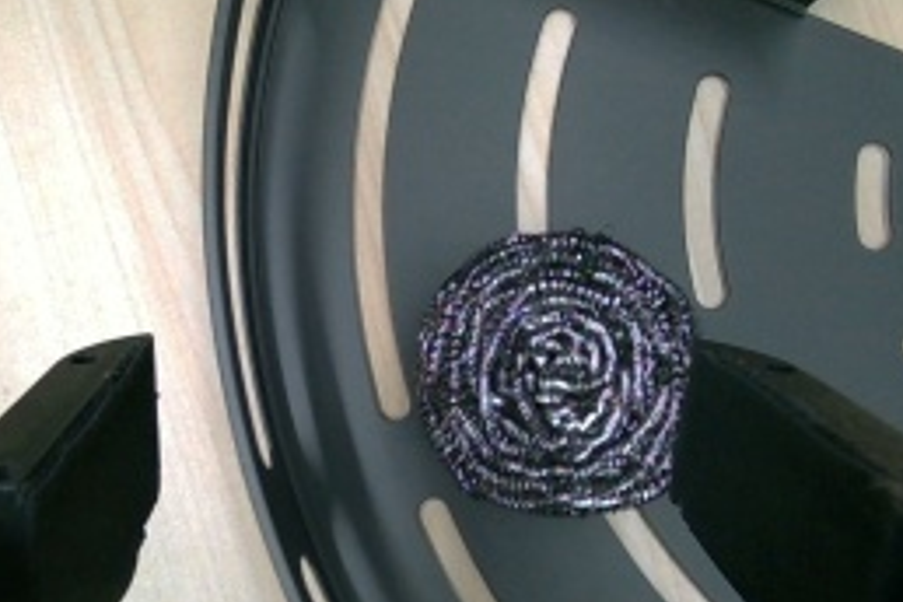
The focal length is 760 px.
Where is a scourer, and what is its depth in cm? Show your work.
Pixel: (558, 365)
Opposite edges: (556, 232), (556, 512)
Span in the image = 512 - 232 = 280 px
Actual span ~ 5.6 cm
Distance = focal length * actual span / span in the image = 760 * 5.6 / 280 = 15.2 cm
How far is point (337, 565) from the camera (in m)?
0.185
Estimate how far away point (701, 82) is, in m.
0.188
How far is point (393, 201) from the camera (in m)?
0.190
